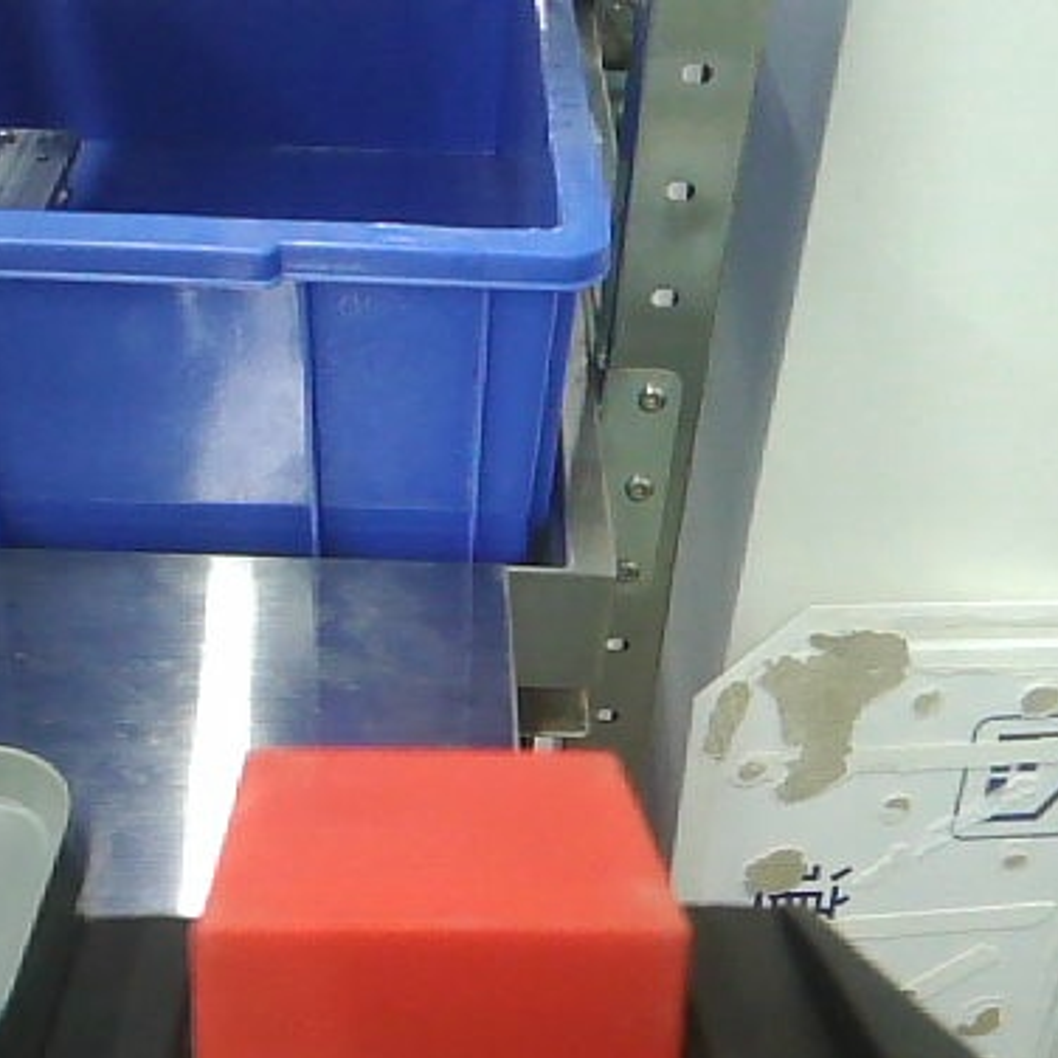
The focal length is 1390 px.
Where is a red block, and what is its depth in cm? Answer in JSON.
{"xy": [443, 941], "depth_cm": 8.7}
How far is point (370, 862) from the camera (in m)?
0.095
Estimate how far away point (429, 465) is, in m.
0.549
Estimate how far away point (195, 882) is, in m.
0.412
